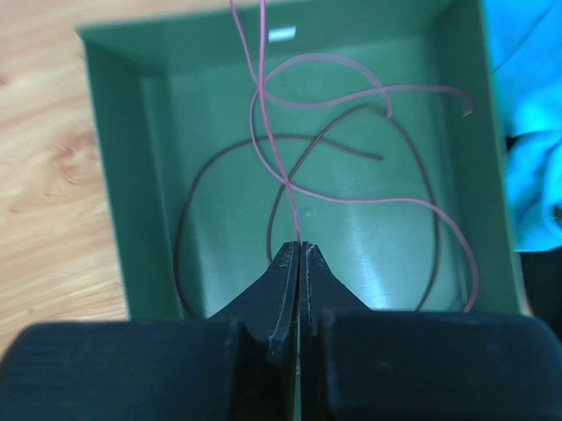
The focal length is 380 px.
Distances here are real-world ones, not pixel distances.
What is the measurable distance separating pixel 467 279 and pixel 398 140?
0.308 feet

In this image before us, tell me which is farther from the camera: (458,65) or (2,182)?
(2,182)

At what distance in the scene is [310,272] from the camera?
10.6cm

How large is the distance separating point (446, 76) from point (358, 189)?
0.266 ft

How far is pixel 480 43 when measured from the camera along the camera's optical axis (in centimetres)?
17.1

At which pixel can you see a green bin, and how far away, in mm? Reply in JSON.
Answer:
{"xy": [117, 176], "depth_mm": 185}

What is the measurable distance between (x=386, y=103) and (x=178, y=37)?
121 millimetres

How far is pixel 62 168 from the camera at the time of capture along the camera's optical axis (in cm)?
23.9

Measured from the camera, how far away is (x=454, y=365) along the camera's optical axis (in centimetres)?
3.1

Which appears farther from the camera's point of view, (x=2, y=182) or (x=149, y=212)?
(x=2, y=182)

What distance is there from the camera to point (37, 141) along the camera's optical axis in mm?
239

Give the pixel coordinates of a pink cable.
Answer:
(367, 200)

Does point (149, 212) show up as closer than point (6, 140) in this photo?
Yes

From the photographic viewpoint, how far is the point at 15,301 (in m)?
0.243

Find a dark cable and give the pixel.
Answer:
(177,245)

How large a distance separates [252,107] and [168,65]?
0.053 meters

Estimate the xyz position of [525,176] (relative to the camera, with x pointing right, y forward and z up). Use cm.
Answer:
(12.6, 18.8, 1.8)

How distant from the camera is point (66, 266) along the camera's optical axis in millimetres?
240

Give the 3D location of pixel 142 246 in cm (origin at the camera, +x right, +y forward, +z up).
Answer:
(-7.1, 19.8, -1.9)

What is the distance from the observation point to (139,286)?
0.189m
